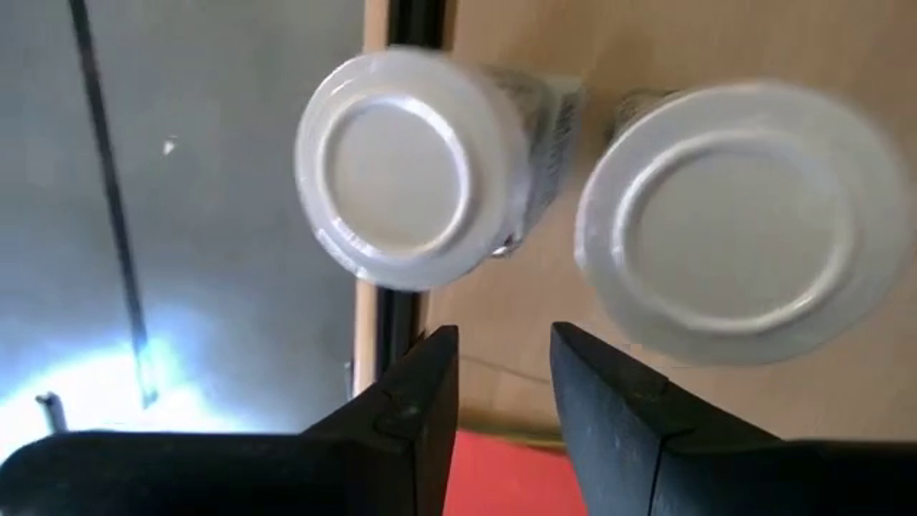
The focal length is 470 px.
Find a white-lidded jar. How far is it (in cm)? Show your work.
Pixel: (424, 142)
Opposite edges: (394, 287), (452, 62)
Apparent size = √((452 − 394)² + (287 − 62)²) = 232 px
Physical size ≈ 4.1 cm
Distance from the camera = focal length × physical size ÷ apparent size = 470 × 4.1 ÷ 232 = 8.3 cm
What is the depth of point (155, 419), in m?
1.926
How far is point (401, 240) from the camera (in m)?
0.086
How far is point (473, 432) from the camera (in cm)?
28.1
